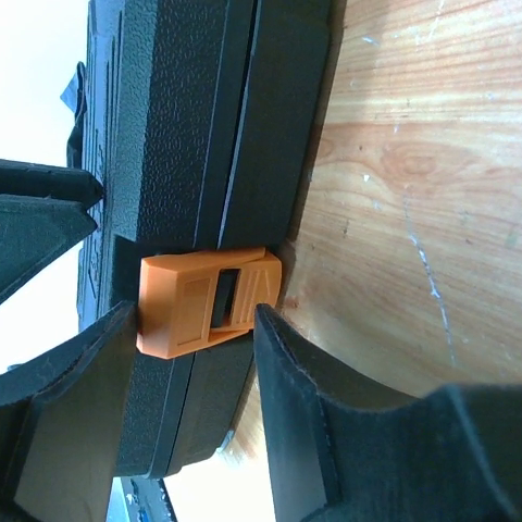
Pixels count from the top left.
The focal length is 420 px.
<question>What's the approach distance from the fingertips to the black tool case near [196, 103]?</question>
<answer>1.4 inches</answer>
